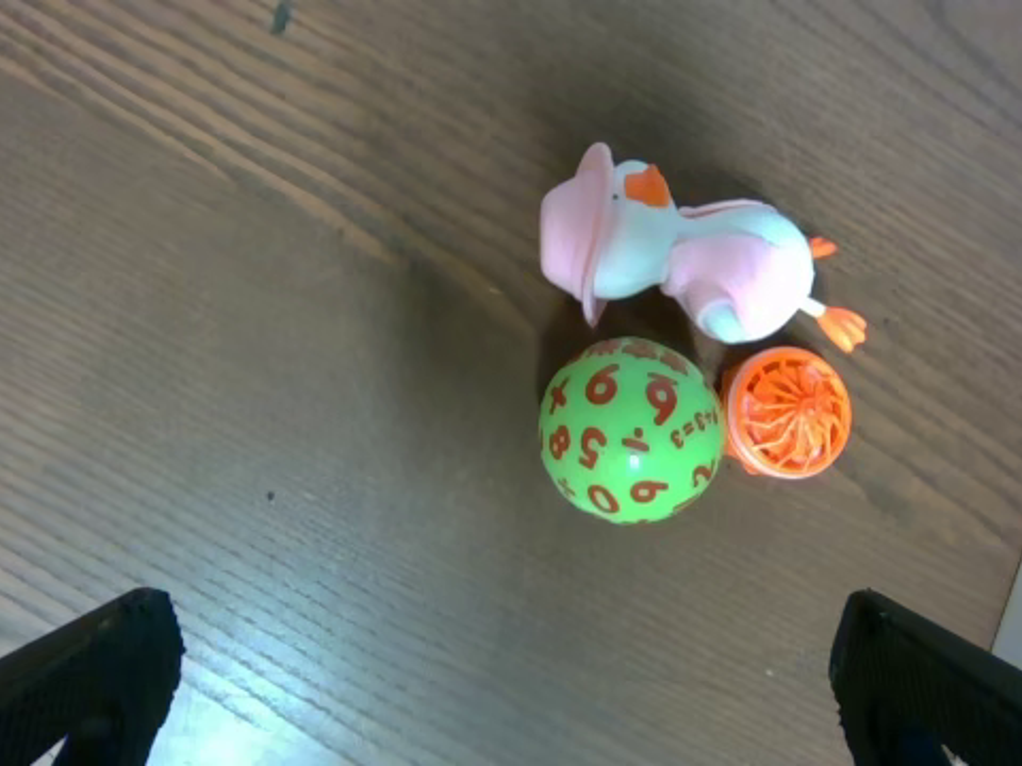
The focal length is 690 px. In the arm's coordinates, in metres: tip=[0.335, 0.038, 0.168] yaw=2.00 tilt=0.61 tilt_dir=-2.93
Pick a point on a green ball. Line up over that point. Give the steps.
Green ball: pixel (633, 428)
Spot straight below the gripper: (421, 530)
Offset right in the image ~ 0.063 m
Offset up in the image ~ 0.036 m
Image right, in the arm's axes = (cos(yaw), sin(yaw)) = (cos(2.00), sin(2.00)) = (-0.416, 0.909)
Image up, in the arm's axes = (-sin(yaw), cos(yaw)) = (-0.909, -0.416)
Move = offset right * image right + offset up * image up = 0.063 * (-0.416, 0.909) + 0.036 * (-0.909, -0.416) = (-0.059, 0.042) m
Target = tip + move = (0.335, 0.038) + (-0.059, 0.042) = (0.276, 0.080) m
Length of the move = sqrt((-0.059)**2 + 0.042**2) = 0.072 m
Lined up already (within 0.02 m)? 0.072 >= 0.02, so no
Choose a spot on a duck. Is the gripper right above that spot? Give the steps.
Duck: pixel (724, 254)
Spot straight below the gripper: (421, 530)
Offset right in the image ~ 0.104 m
Offset up in the image ~ 0.102 m
Image right, in the arm's axes = (cos(yaw), sin(yaw)) = (cos(2.00), sin(2.00)) = (-0.416, 0.909)
Image up, in the arm's axes = (-sin(yaw), cos(yaw)) = (-0.909, -0.416)
Move = offset right * image right + offset up * image up = 0.104 * (-0.416, 0.909) + 0.102 * (-0.909, -0.416) = (-0.136, 0.052) m
Target = tip + move = (0.335, 0.038) + (-0.136, 0.052) = (0.199, 0.090) m
Length of the move = sqrt((-0.136)**2 + 0.052**2) = 0.146 m
Lined up (within 0.02 m)? 0.146 >= 0.02, so no
